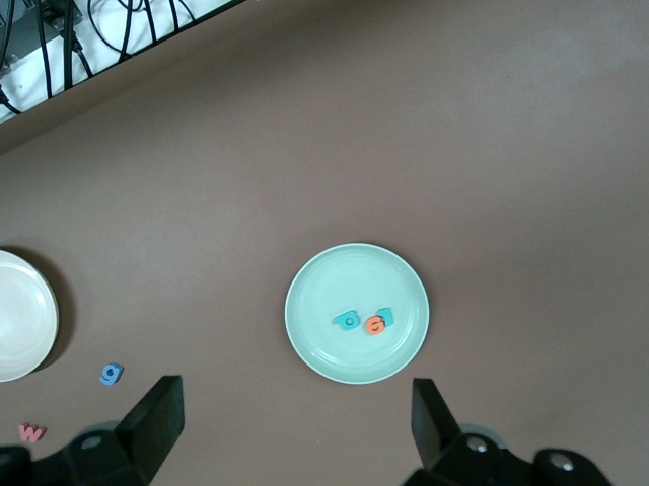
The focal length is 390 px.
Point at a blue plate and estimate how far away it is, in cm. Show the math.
Pixel: (357, 301)
Edge pixels: (285, 313), (428, 313)
Size in pixels = 428 - 285 = 143 px
Physical size ≈ 19.9 cm
Distance from the camera = focal length * physical size / size in pixels = 390 * 19.9 / 143 = 54.3 cm
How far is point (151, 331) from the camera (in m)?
0.58
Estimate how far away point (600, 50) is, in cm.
52.5
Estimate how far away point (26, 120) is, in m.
0.57
